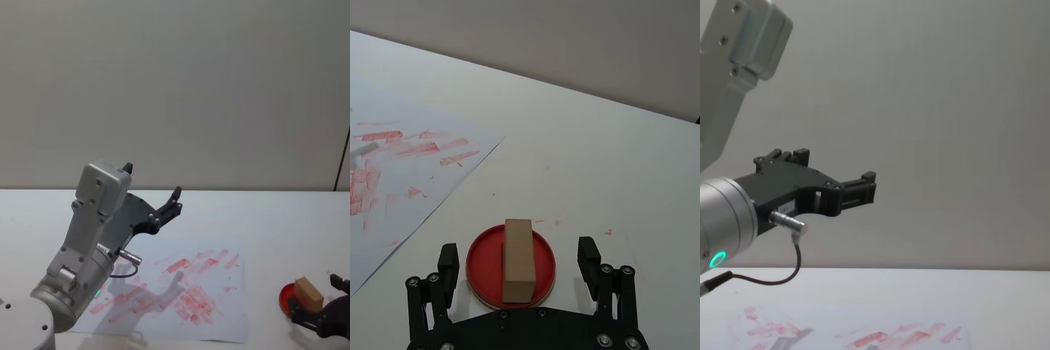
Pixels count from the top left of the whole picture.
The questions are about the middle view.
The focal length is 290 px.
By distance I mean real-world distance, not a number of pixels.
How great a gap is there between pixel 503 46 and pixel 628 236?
331 mm

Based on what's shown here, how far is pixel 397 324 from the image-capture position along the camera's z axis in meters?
0.18

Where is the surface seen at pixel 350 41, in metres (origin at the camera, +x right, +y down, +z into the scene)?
(-0.300, -0.230, 0.475)

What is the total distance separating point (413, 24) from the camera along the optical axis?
0.46 meters

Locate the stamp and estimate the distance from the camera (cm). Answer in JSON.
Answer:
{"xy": [517, 259], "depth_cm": 18.0}

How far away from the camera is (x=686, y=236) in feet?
0.83

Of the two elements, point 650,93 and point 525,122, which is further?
point 650,93

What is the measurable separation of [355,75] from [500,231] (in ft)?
1.12

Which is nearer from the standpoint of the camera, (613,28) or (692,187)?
(692,187)

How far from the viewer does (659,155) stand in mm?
333

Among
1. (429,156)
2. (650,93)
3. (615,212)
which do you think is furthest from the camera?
(650,93)

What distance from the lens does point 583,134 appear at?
348 millimetres

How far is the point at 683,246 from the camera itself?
0.804 ft

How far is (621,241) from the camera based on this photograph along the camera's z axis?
242mm

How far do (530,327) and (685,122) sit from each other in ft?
1.21

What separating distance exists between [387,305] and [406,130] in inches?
7.89

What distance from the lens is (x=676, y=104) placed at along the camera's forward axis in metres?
0.40

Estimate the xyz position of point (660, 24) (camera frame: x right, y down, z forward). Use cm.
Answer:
(16.2, -18.0, 34.7)
